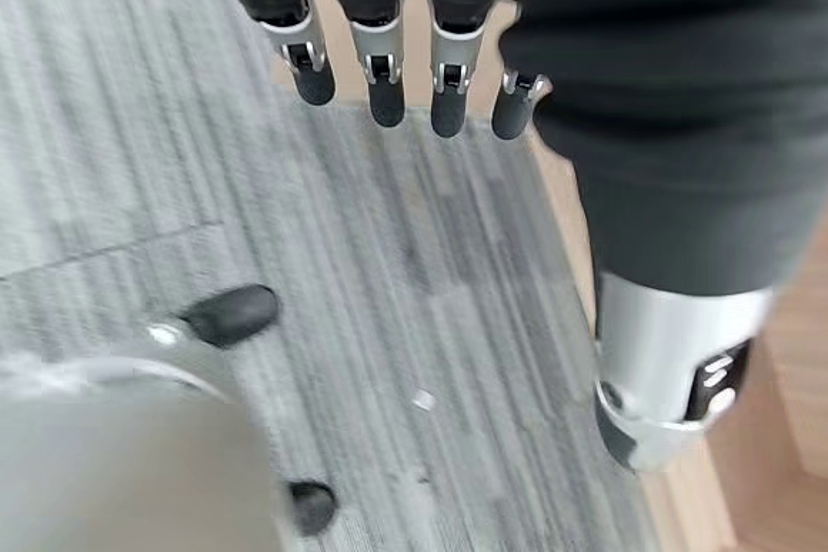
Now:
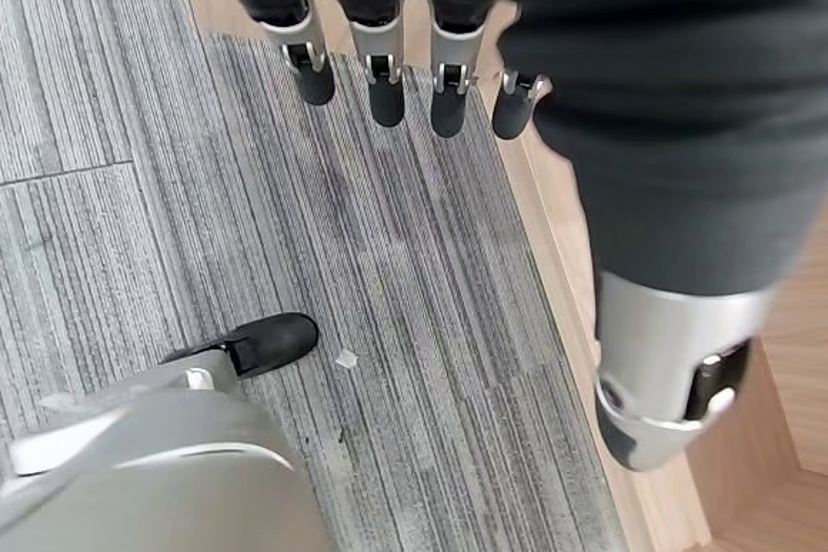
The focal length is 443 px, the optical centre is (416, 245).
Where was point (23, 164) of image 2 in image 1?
[118, 230]
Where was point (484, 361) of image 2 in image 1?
[541, 392]
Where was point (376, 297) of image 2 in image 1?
[445, 338]
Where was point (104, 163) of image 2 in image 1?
[197, 224]
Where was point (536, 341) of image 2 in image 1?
[583, 369]
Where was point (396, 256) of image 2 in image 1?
[460, 297]
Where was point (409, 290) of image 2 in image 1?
[473, 329]
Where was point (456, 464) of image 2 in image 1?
[521, 490]
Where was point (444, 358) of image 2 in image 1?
[506, 392]
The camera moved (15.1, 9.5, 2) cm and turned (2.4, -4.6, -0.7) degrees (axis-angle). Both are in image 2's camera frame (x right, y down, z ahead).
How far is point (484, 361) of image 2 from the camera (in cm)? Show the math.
Match in image 1: (541, 392)
Lens distortion: small
With the camera's turn undone = (541, 392) rotated by (-2.4, 4.6, 0.7) degrees = (581, 419)
Parallax in x = 581 - 484 = 97 px
Pixels from centre = 581 - 416 = 165 px
Depth = (focal length * move right - pixels from centre * move ahead) / parallax = (443 * 15.1 - 165 * 2) / 97 = (6689.3 - 330) / 97 = 6359.3 / 97 = 65.6 cm
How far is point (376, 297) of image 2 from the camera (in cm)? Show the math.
Match in image 1: (445, 338)
Lens distortion: small
With the camera's turn undone = (445, 338) rotated by (-2.4, 4.6, 0.7) degrees = (480, 359)
Parallax in x = 480 - 376 = 104 px
Pixels from centre = 480 - 416 = 64 px
Depth = (focal length * move right - pixels from centre * move ahead) / parallax = (443 * 15.1 - 64 * 2) / 104 = (6689.3 - 128) / 104 = 6561.3 / 104 = 63.1 cm
